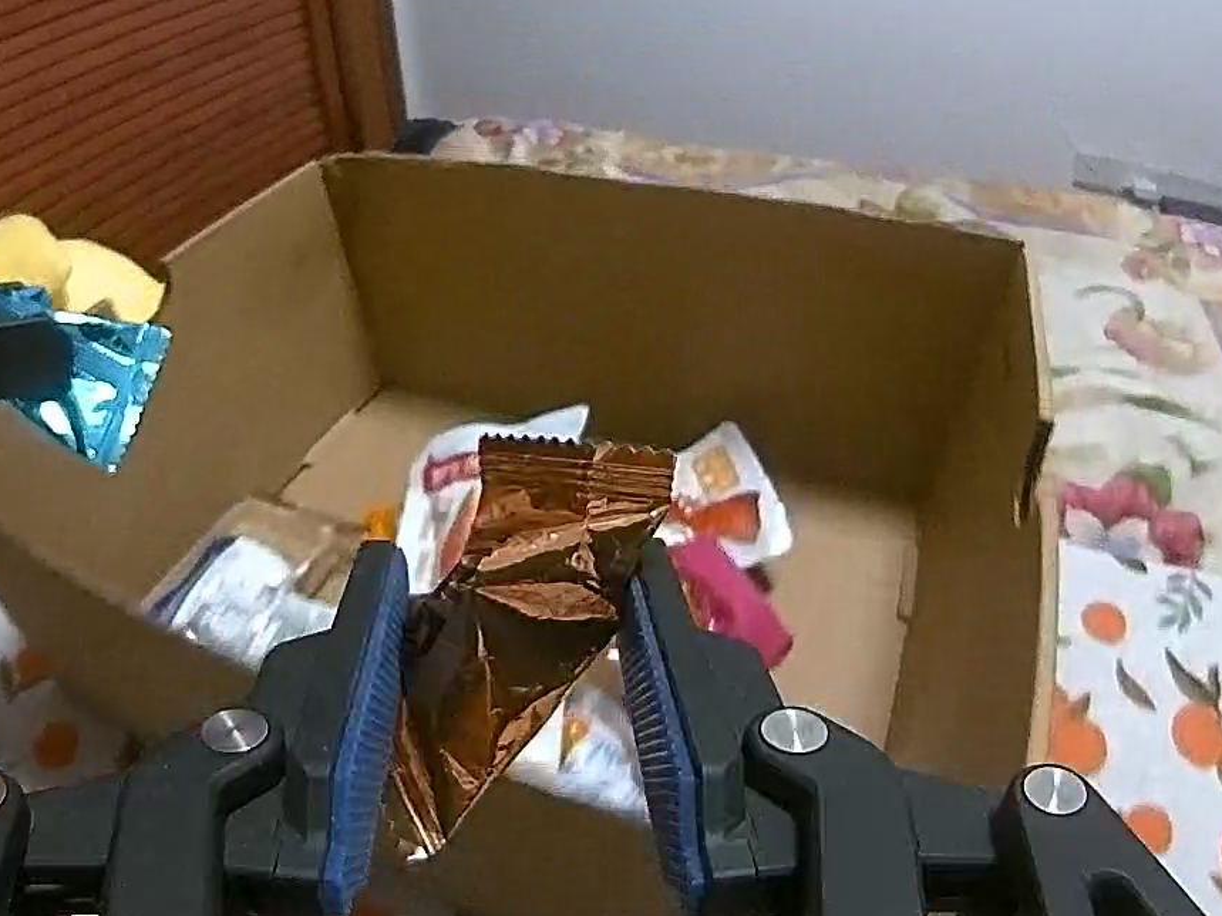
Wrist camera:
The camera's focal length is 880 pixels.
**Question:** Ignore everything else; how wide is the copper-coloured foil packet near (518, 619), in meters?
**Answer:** I'd say 0.024 meters.

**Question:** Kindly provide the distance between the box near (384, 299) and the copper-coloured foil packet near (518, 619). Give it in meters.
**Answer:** roughly 0.324 meters

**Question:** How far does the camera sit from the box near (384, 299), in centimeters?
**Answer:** It's about 42.2 centimeters away.

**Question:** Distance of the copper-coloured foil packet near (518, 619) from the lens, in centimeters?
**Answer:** It's about 10.8 centimeters away.

